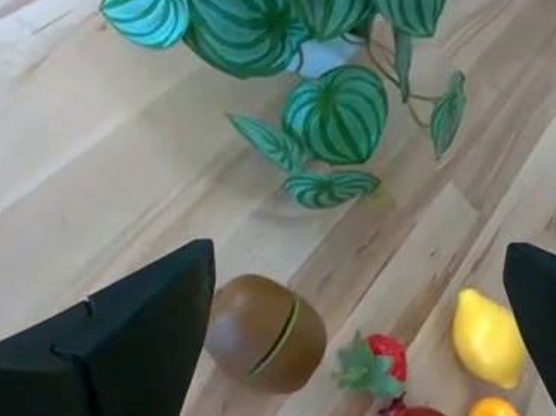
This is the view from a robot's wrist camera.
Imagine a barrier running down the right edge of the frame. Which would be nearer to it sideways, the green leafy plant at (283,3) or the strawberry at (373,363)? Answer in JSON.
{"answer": "the strawberry"}

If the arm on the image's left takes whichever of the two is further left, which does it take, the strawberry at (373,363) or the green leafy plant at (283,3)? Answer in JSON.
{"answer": "the green leafy plant"}

